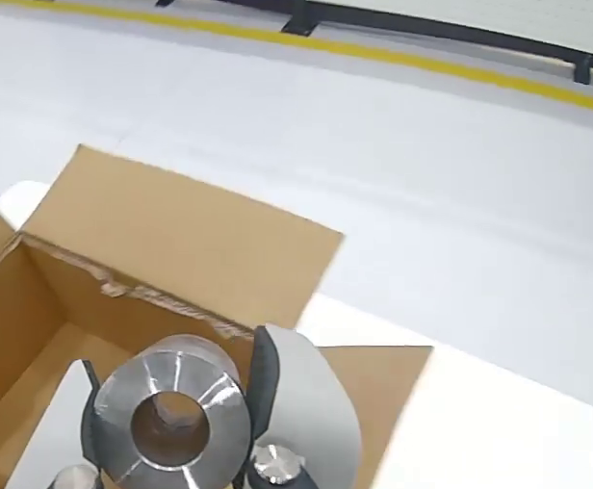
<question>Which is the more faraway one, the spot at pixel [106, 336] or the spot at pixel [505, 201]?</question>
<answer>The spot at pixel [505, 201].</answer>
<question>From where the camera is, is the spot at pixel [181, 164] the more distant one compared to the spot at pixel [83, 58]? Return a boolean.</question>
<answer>False</answer>
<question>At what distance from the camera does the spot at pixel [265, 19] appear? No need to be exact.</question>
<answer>2.6 m.</answer>
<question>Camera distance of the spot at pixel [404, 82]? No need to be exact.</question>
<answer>2.2 m.</answer>
